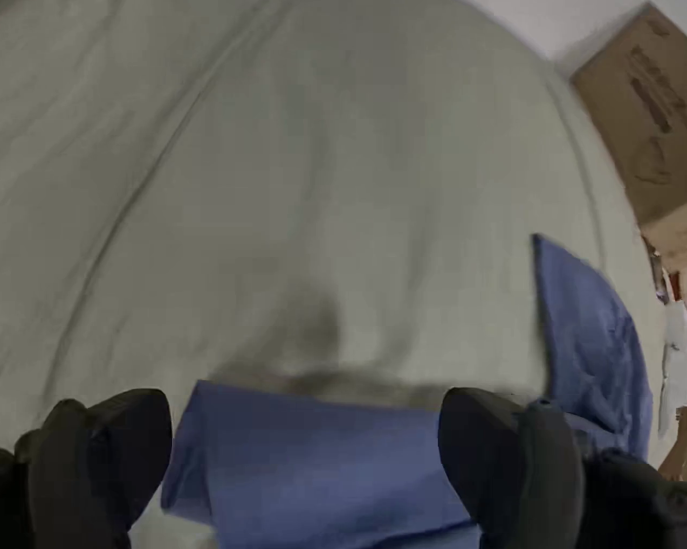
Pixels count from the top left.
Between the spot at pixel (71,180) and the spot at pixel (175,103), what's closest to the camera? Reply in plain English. From the camera's viewpoint, the closer of the spot at pixel (71,180) and the spot at pixel (175,103) is the spot at pixel (71,180).
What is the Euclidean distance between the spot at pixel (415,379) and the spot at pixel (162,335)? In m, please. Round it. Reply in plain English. The distance of the spot at pixel (415,379) from the spot at pixel (162,335) is about 0.13 metres.
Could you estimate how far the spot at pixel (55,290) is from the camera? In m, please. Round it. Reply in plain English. The estimated depth of the spot at pixel (55,290) from the camera is 0.10 metres.
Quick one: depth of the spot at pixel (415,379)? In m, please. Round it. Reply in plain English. From where the picture was taken, the spot at pixel (415,379) is about 0.16 metres away.
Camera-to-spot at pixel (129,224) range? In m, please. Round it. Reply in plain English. The spot at pixel (129,224) has a depth from the camera of 0.13 metres.
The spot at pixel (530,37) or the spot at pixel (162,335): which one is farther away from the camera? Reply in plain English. Of the spot at pixel (530,37) and the spot at pixel (162,335), the one farther from the camera is the spot at pixel (530,37).
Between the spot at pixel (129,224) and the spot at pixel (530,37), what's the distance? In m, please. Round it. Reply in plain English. The real-world distance between the spot at pixel (129,224) and the spot at pixel (530,37) is approximately 1.13 metres.
